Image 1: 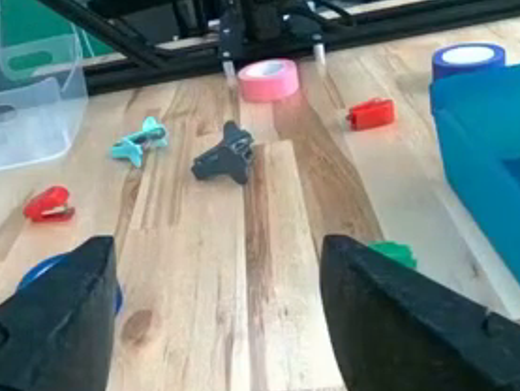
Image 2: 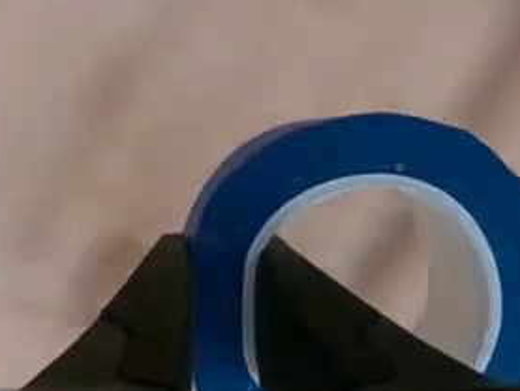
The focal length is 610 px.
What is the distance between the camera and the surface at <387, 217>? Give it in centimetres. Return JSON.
{"estimate_cm": 20.8}
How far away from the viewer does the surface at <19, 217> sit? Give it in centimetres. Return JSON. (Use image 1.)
{"estimate_cm": 49.8}
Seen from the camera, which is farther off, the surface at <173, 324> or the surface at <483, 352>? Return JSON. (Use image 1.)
{"estimate": "surface at <173, 324>"}
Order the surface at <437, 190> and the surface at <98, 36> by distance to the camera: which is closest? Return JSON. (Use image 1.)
{"estimate": "surface at <437, 190>"}
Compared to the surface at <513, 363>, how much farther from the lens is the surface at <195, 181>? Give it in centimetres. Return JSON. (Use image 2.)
{"estimate_cm": 8.3}
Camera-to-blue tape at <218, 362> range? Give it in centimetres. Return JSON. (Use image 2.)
{"estimate_cm": 9.5}
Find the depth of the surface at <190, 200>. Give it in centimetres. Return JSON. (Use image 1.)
{"estimate_cm": 48.1}
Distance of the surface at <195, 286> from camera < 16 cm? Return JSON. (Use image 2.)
{"estimate": true}
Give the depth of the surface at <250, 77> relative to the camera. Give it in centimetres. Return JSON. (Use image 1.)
{"estimate_cm": 63.3}
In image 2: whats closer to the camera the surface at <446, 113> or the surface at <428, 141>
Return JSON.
{"estimate": "surface at <428, 141>"}
